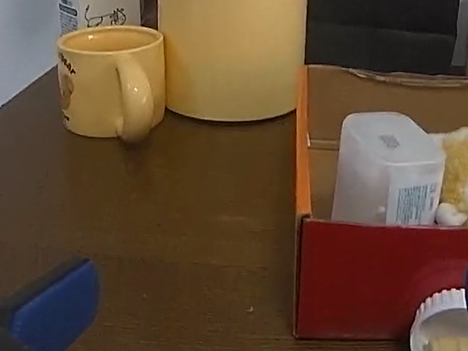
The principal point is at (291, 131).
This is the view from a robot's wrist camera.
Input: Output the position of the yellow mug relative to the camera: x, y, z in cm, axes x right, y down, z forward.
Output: (-14.0, -4.1, 44.8)
